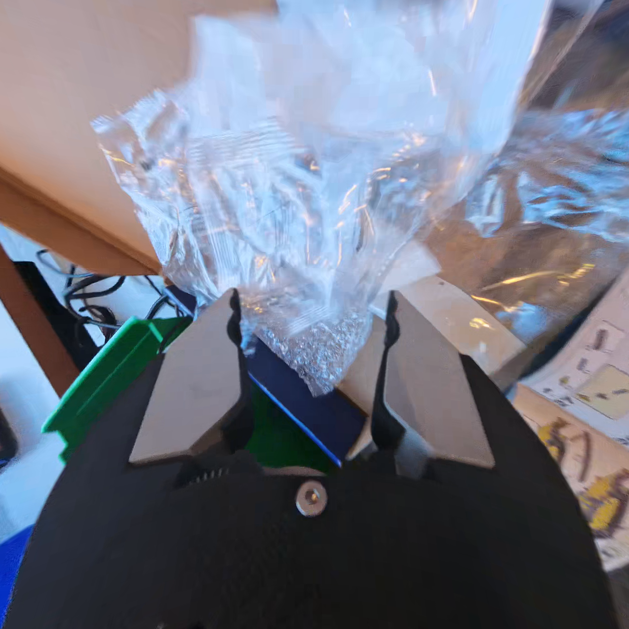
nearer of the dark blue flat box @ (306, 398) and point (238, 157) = point (238, 157)
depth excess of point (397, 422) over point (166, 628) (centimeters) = 3.1
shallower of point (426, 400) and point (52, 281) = point (426, 400)
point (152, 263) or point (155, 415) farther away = point (152, 263)
